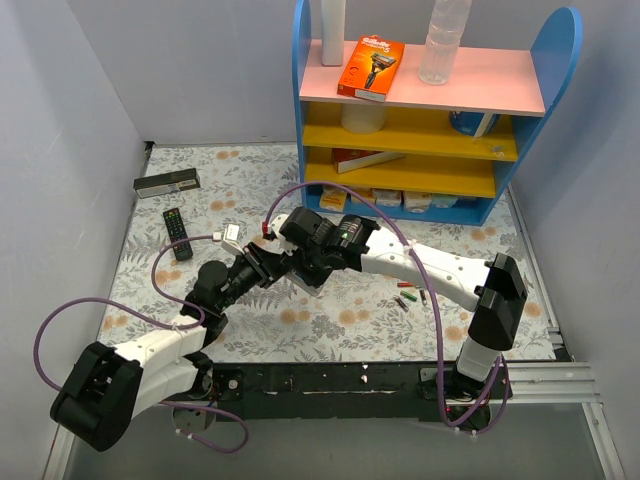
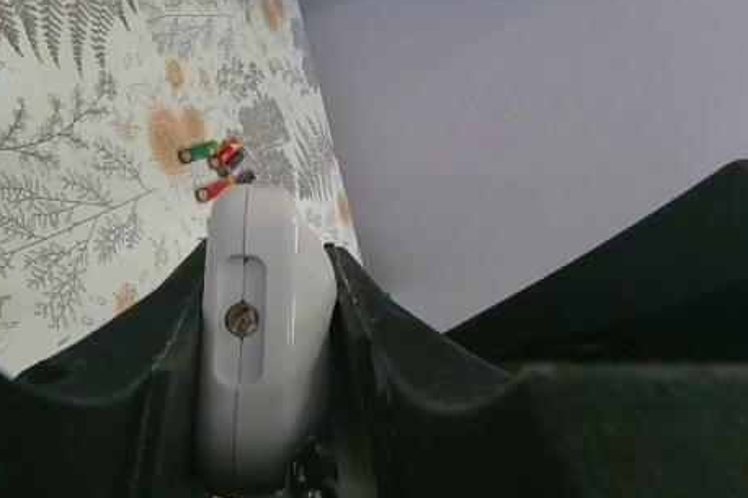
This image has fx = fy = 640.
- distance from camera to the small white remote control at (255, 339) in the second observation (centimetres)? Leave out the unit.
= 9.4
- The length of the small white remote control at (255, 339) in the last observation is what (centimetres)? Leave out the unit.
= 4.6
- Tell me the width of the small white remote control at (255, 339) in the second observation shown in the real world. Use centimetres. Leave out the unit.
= 2.0
